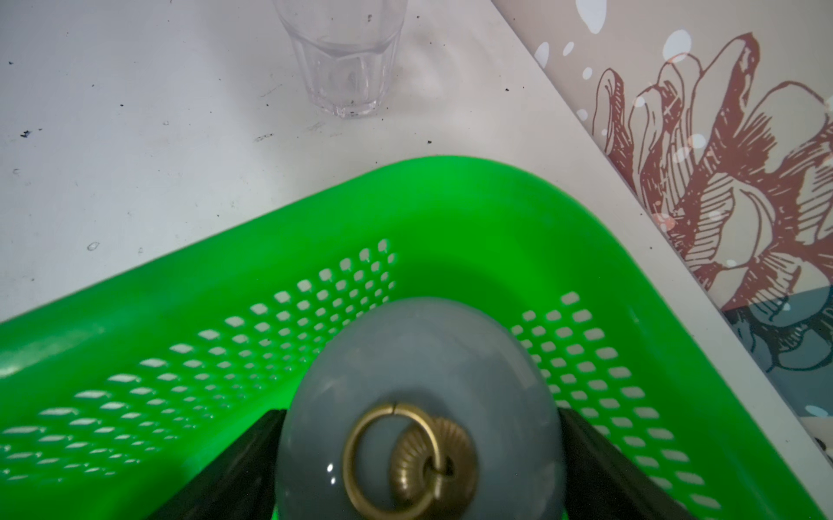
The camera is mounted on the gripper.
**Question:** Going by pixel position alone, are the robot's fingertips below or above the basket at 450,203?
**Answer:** The robot's fingertips appear below the basket at 450,203 in the camera image.

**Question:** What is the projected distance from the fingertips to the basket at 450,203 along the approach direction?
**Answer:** 3.4 centimetres.

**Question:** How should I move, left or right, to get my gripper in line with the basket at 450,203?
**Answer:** Right, no doubt.

